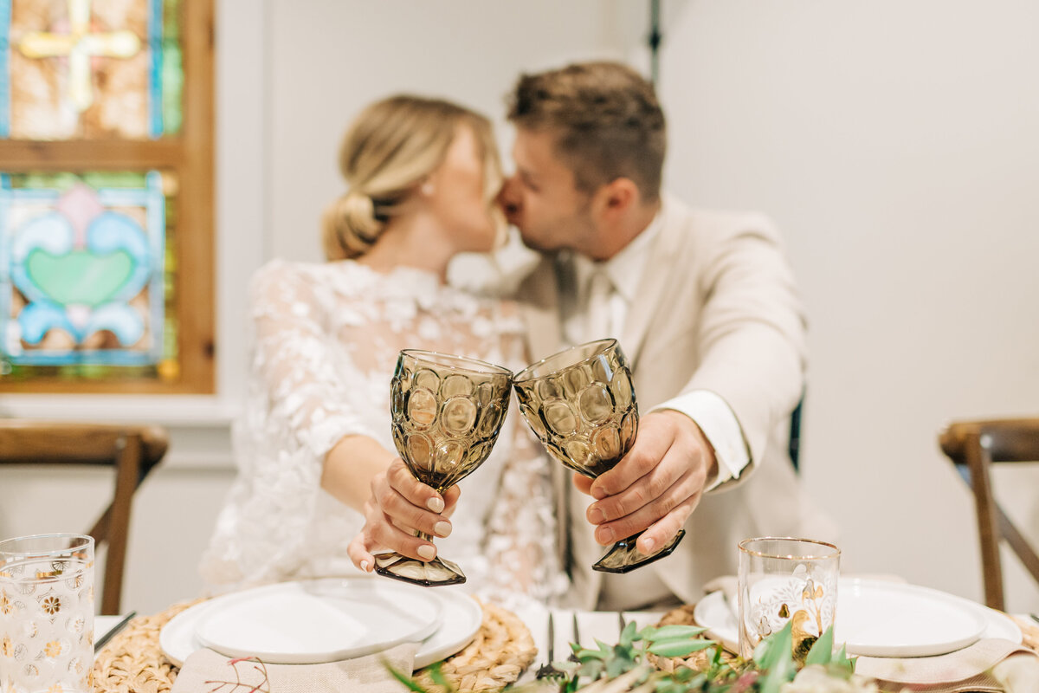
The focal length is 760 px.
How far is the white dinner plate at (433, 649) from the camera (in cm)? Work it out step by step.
Opposite edges: (167, 624), (480, 626)
Real size: about 27.0 cm
Size in the image = sqrt((480 - 167)^2 + (626 - 624)^2) = 313 px
Distance from the camera = focal length * real size / size in the image = 760 * 27.0 / 313 = 65.6 cm
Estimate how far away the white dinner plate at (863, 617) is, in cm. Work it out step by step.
Opposite edges: (694, 611), (1021, 629)
Real size: about 28.4 cm
Size in the image = sqrt((1021 - 694)^2 + (629 - 611)^2) = 327 px
Distance from the camera = focal length * real size / size in the image = 760 * 28.4 / 327 = 66.0 cm
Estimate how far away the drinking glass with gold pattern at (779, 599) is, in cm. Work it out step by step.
Opposite edges: (799, 538), (799, 659)
Real size: about 8.2 cm
Size in the image = 659 - 538 = 121 px
Distance from the camera = focal length * real size / size in the image = 760 * 8.2 / 121 = 51.5 cm
